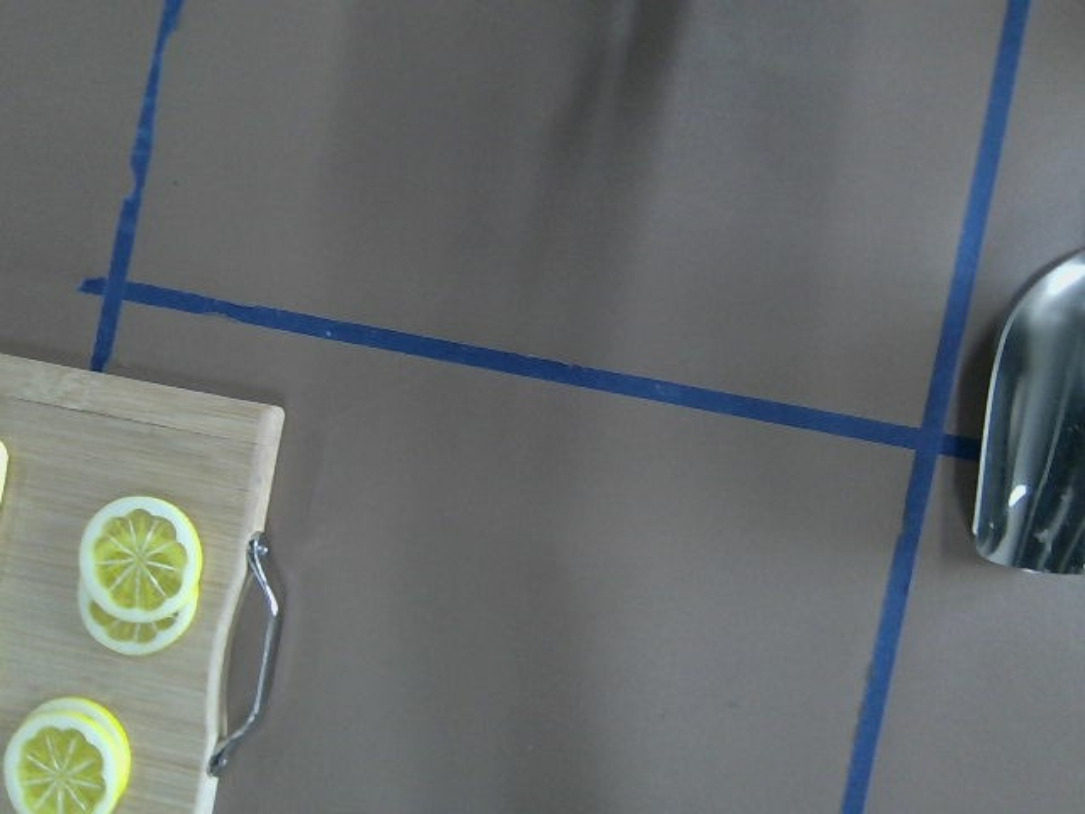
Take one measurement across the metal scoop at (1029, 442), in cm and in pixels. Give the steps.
Real size ≈ 12.4 cm
Endpoints: (1029, 289), (1029, 568)
Size in the image = 568 − 289 = 279 px
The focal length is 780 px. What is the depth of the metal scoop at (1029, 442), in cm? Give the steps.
Depth = focal length × real size ÷ size in the image = 780 × 12.4 ÷ 279 = 34.7 cm
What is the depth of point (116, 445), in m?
0.376
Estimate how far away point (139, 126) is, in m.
0.394
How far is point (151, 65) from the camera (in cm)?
39.3
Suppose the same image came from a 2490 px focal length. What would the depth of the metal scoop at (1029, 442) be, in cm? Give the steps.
Depth = focal length × real size ÷ size in the image = 2490 × 12.4 ÷ 279 = 110.7 cm
